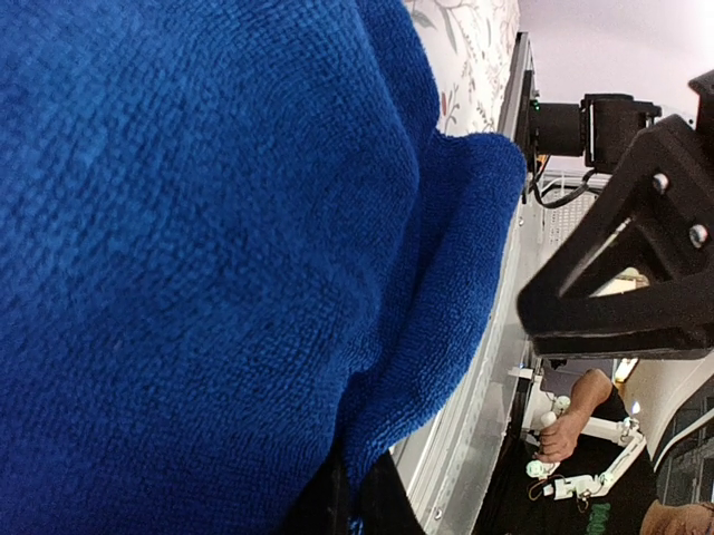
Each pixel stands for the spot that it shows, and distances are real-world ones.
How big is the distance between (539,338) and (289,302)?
81mm

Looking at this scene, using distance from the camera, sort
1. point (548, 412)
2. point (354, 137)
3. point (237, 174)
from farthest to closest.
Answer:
point (548, 412) → point (354, 137) → point (237, 174)

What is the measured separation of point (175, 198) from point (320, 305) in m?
0.04

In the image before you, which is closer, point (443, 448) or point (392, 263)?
point (392, 263)

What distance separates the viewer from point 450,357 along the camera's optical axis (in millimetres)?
90

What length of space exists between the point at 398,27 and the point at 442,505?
0.30 m

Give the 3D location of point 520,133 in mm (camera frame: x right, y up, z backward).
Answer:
(167, 129, -341)

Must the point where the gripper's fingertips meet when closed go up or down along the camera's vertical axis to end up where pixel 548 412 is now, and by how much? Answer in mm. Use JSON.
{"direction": "down", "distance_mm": 342}

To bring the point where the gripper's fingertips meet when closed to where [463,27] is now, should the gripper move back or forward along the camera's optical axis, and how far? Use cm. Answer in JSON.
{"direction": "forward", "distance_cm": 8.5}

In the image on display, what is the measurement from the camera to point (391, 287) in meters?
0.11

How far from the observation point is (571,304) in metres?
0.10

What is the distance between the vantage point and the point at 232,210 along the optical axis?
0.06 meters

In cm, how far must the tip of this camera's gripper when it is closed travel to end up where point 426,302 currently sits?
4.5

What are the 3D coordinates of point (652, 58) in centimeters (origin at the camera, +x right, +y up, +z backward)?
(48.2, 32.9, -42.1)

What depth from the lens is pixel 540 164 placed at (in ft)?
1.48

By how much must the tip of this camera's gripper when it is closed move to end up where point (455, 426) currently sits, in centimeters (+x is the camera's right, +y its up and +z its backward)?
(7.0, -6.2, -14.7)

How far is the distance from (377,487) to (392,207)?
69 mm

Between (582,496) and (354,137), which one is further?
(582,496)

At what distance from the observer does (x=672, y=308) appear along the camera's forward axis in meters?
0.08

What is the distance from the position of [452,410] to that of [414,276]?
150mm

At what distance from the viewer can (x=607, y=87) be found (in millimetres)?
501

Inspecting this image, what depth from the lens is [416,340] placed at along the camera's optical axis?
0.09 meters

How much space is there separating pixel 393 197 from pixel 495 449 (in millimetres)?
568

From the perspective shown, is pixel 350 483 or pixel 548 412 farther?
pixel 548 412

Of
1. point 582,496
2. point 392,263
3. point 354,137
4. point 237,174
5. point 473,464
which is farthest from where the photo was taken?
point 582,496

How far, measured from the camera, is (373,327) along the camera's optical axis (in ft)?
0.33

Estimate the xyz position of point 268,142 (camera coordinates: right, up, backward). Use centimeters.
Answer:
(-1.5, 2.2, -6.6)
